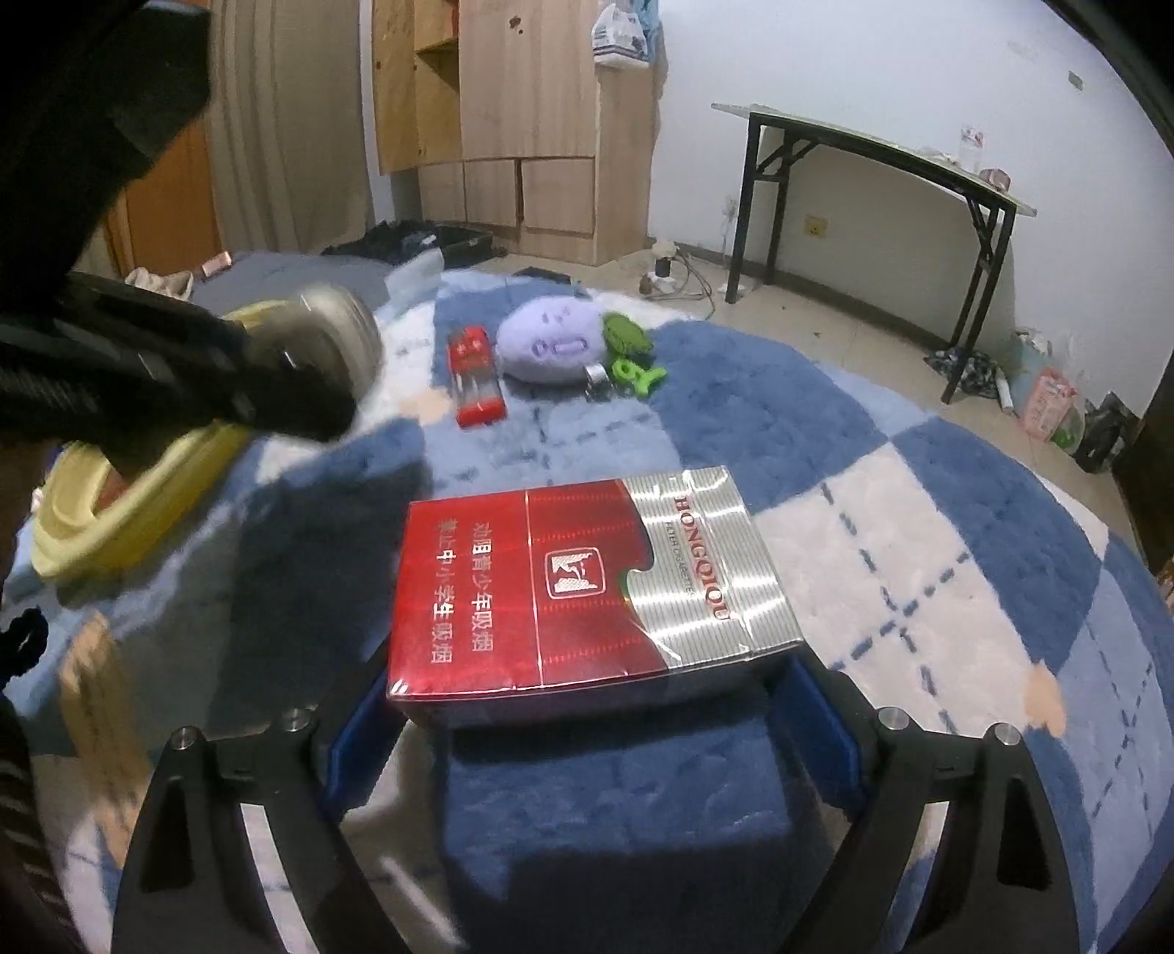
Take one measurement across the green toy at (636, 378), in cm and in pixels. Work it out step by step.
Real size ≈ 2.0 cm
Edge pixels: (611, 372), (655, 383)
Apparent size = √((655 - 611)² + (383 - 372)²) = 45 px
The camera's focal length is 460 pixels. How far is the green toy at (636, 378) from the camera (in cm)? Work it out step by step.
Depth = focal length × real size / apparent size = 460 × 2.0 / 45 = 20.4 cm
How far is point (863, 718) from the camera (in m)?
0.07
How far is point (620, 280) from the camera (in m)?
1.61
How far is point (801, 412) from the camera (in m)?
0.18
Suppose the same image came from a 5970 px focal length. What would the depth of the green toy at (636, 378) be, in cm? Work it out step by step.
Depth = focal length × real size / apparent size = 5970 × 2.0 / 45 = 265.3 cm
